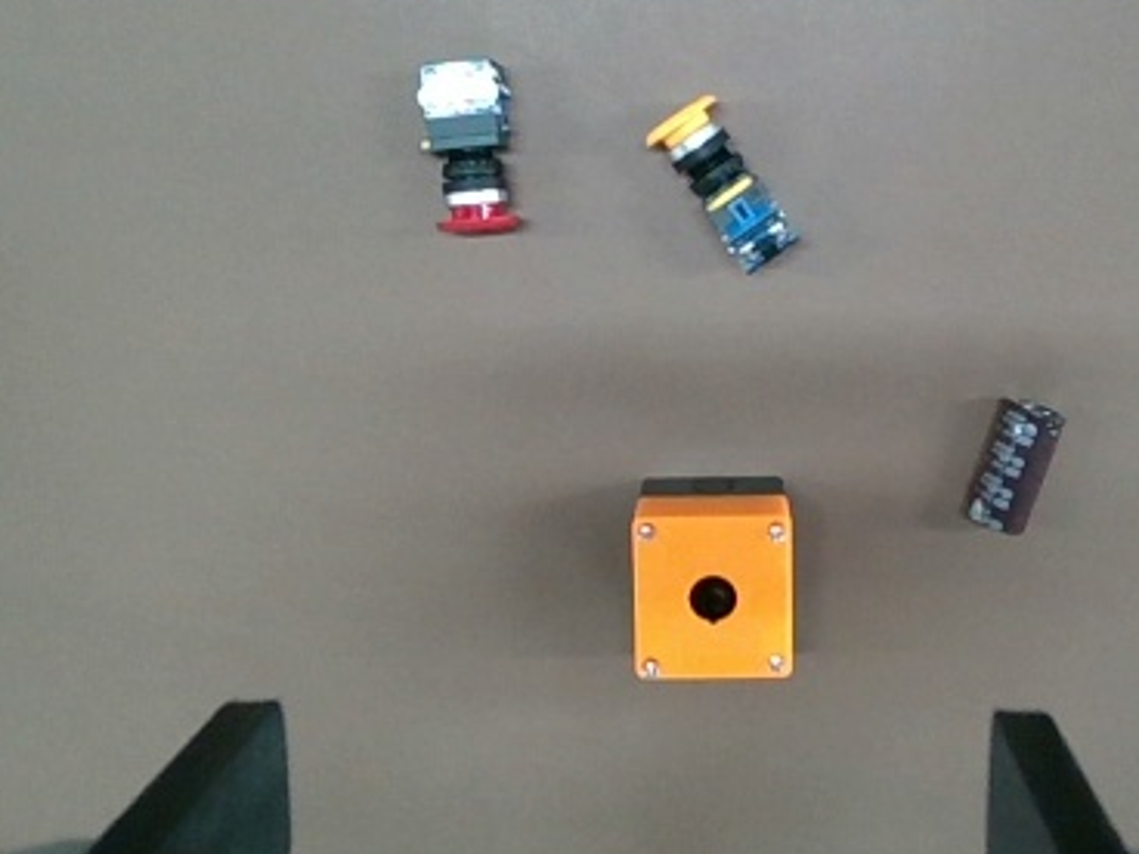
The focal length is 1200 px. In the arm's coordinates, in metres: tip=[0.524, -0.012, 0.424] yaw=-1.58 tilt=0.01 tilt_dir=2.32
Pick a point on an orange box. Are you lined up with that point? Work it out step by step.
Orange box: at (710, 533)
Where the gripper would land: (702, 321)
Gap right in the picture ≈ 0.003 m
Gap up in the picture ≈ -0.090 m
Picture right, in the arm's axes = (cos(yaw), sin(yaw)) = (cos(-1.58), sin(-1.58)) = (-0.009, -1.000)
Picture up, in the arm's axes = (-sin(yaw), cos(yaw)) = (1.000, -0.009)
Move = gap right × picture right + gap up × picture up = 0.003 × (-0.009, -1.000) + (-0.090) × (1.000, -0.009) = (-0.090, -0.002) m
New position = tip + move = (0.524, -0.012) + (-0.090, -0.002) = (0.434, -0.014) m
Length of the move = √((-0.090)² + (-0.002)²) = 0.090 m
Lined up (within 0.02 m)? 0.090 ≥ 0.02, so no
